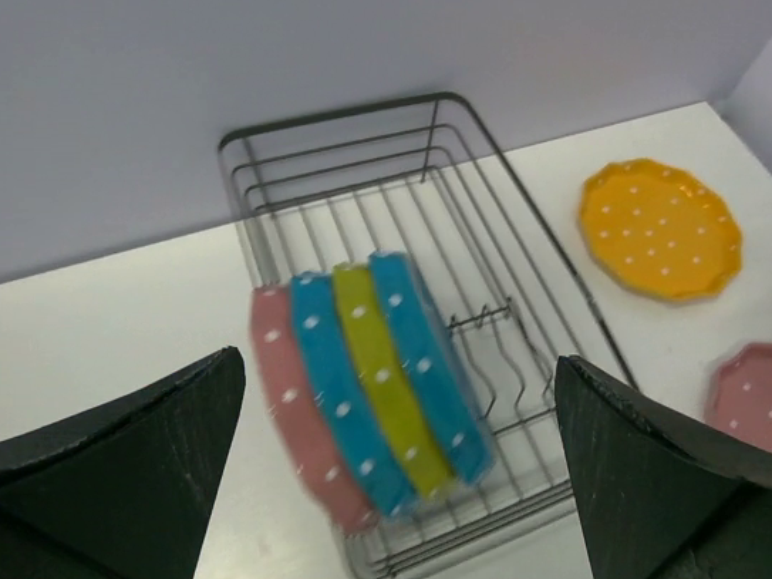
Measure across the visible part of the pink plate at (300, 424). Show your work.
Actual size ≈ 16.7 cm
Edge pixels: (255, 290), (348, 532)
Size in the image = √((348 − 255)² + (532 − 290)²) = 259 px
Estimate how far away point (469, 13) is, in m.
0.49
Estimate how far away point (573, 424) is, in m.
0.13
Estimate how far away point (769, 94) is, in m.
0.74
